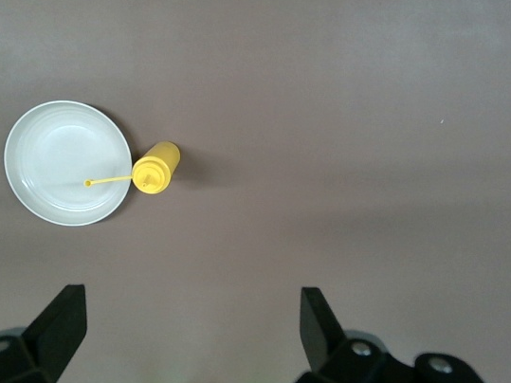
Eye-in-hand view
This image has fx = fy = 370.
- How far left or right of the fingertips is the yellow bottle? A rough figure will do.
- left: 7 centimetres
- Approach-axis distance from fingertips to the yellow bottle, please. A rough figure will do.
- 28 centimetres
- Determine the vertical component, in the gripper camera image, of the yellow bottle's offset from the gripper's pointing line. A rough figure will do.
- up: 2 centimetres
